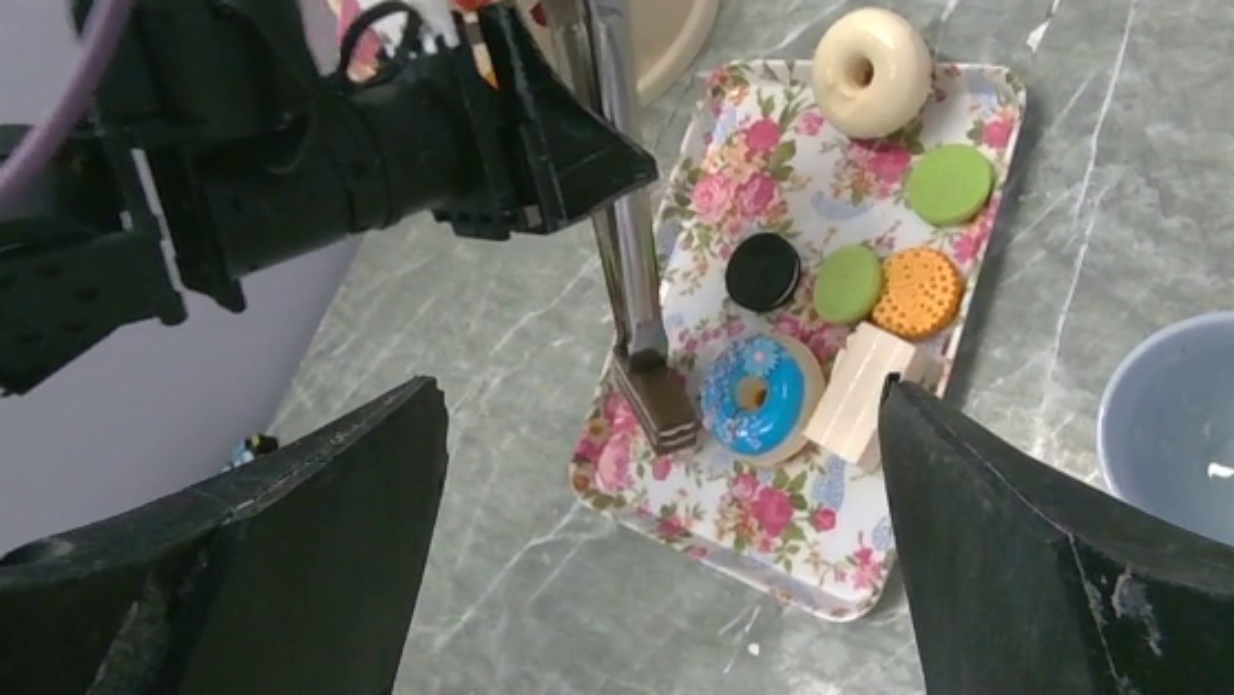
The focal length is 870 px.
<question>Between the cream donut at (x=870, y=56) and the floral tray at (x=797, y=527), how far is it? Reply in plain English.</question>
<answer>Straight line: 10 inches.</answer>
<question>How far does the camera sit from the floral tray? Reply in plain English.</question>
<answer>Maybe 18 inches.</answer>
